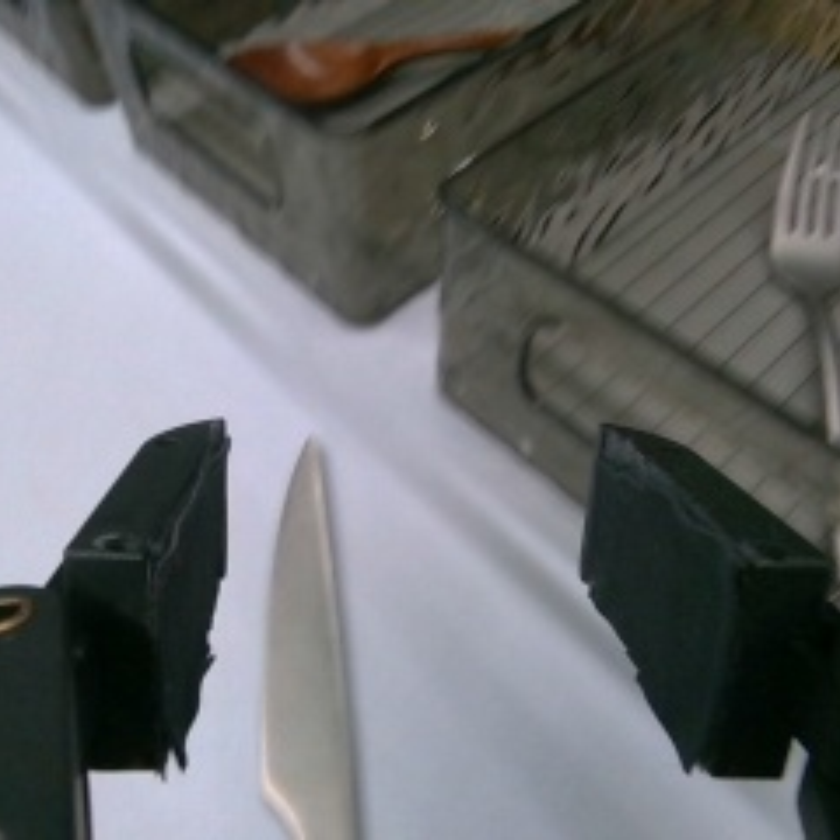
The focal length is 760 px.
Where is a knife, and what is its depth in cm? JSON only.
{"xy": [309, 649], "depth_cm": 19.3}
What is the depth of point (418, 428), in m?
0.230
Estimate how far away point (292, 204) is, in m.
0.233
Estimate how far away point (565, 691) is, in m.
0.185
